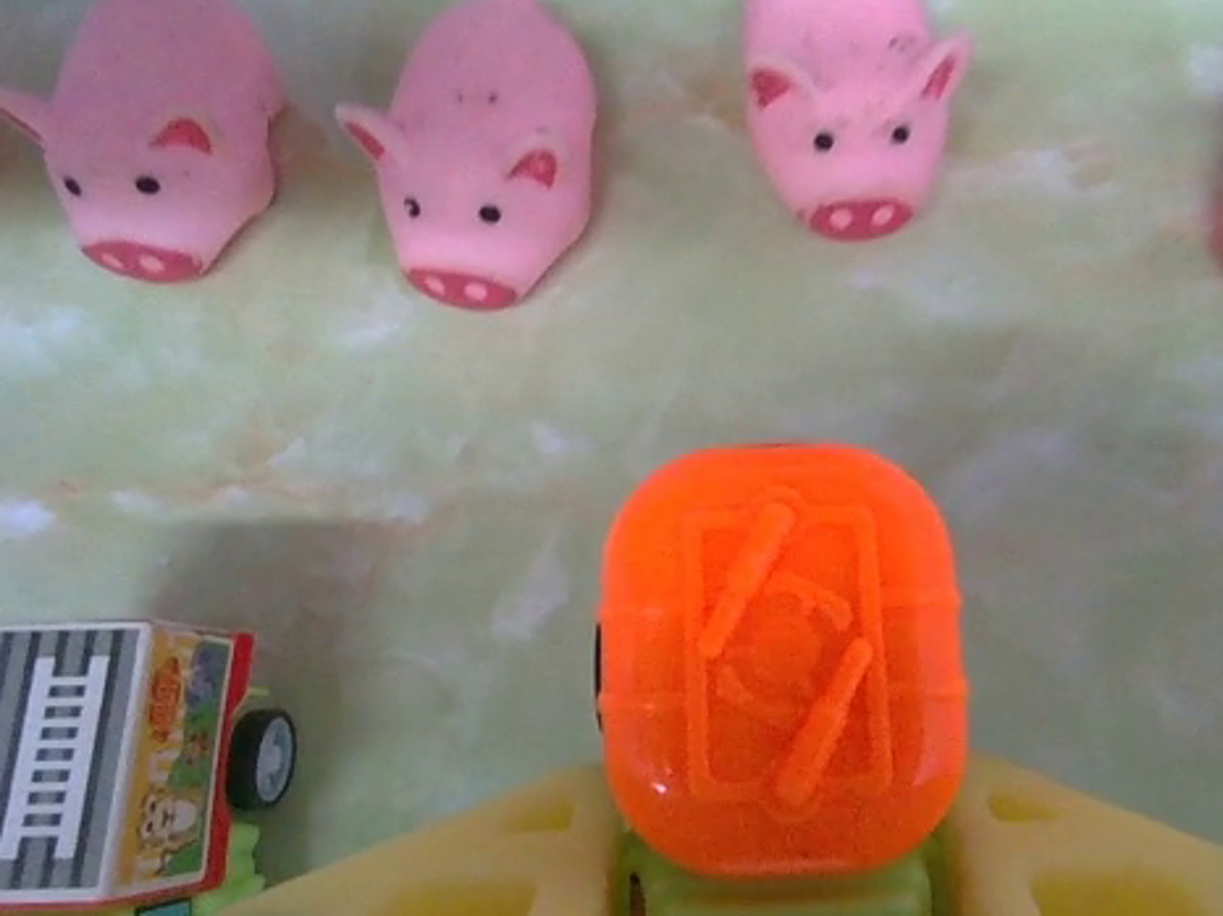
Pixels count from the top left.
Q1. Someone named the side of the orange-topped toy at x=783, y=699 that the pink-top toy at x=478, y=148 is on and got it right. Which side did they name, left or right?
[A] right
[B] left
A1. B

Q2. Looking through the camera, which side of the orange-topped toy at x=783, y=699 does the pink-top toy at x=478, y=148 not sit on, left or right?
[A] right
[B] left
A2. A

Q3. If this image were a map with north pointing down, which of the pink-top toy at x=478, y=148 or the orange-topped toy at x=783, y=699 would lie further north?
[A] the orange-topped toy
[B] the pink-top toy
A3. A

